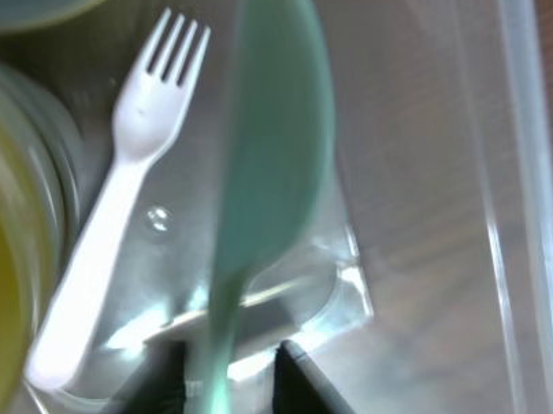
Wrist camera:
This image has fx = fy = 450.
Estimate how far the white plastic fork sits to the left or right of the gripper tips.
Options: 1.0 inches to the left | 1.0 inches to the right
1.0 inches to the left
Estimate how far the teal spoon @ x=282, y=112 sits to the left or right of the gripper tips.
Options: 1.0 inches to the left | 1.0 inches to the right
1.0 inches to the right
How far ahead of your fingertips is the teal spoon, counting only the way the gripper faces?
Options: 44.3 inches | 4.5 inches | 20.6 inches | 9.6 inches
4.5 inches
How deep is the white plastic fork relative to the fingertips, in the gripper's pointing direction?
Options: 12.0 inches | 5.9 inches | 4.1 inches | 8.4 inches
4.1 inches
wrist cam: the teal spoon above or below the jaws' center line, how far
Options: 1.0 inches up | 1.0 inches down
1.0 inches up
